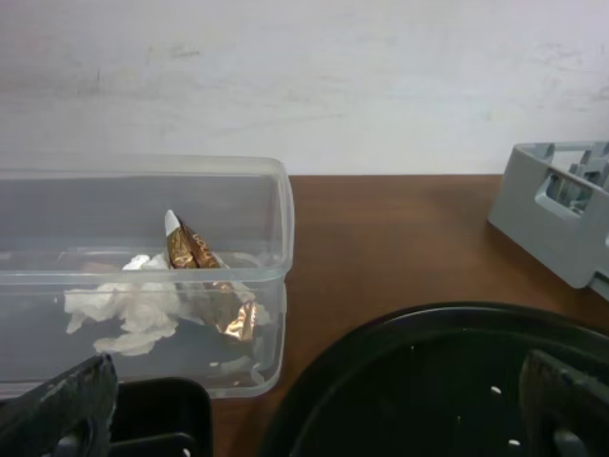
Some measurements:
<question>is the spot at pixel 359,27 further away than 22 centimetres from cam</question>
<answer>Yep</answer>
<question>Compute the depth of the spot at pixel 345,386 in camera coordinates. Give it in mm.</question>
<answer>291 millimetres</answer>
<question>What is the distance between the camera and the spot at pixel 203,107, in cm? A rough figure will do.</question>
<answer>57 centimetres</answer>
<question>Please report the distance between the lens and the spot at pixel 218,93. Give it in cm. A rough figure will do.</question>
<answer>56 centimetres</answer>
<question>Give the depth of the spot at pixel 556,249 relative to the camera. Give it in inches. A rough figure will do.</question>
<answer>17 inches</answer>
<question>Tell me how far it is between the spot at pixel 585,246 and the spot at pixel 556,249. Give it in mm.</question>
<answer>34 millimetres</answer>
